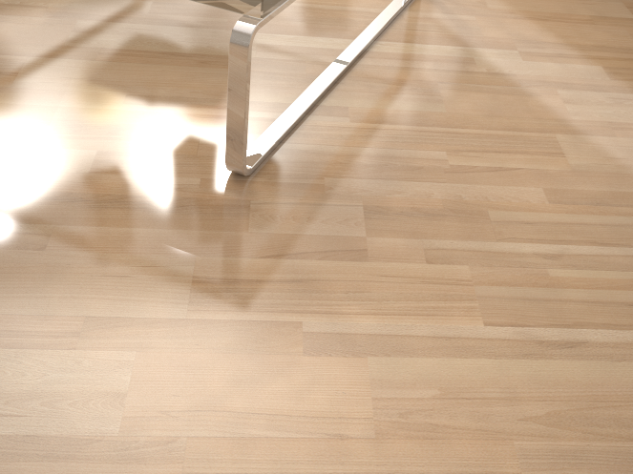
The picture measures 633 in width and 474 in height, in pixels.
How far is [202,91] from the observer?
1262mm

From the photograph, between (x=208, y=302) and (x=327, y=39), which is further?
(x=327, y=39)

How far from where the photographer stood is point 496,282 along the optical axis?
980 mm

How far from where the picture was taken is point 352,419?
2.69 feet

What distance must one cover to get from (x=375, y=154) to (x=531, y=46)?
0.50 meters

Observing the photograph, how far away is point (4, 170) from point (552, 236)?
69cm

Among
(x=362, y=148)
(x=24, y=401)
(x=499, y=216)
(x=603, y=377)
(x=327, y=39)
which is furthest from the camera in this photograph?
(x=327, y=39)

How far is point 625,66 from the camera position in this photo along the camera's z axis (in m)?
1.45

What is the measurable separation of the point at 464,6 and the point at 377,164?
613mm

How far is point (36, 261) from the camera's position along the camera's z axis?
0.95 meters

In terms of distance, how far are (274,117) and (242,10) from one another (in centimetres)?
26

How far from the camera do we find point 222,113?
4.00 ft

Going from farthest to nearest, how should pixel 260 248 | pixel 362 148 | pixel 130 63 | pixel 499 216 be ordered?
pixel 130 63, pixel 362 148, pixel 499 216, pixel 260 248

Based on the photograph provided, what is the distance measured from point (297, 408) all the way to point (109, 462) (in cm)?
17

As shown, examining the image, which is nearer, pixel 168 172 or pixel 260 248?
pixel 260 248

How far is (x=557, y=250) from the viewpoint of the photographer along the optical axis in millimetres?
1032

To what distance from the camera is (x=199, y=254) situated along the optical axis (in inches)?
38.6

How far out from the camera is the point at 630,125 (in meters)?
1.28

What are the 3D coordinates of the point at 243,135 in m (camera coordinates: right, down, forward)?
(-0.09, -0.13, 1.04)

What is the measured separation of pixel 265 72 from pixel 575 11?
0.71 metres

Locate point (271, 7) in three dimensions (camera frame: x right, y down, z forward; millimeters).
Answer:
(-56, -275, 985)

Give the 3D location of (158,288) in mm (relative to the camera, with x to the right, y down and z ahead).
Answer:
(-169, 53, 934)

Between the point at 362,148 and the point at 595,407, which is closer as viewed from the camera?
the point at 595,407
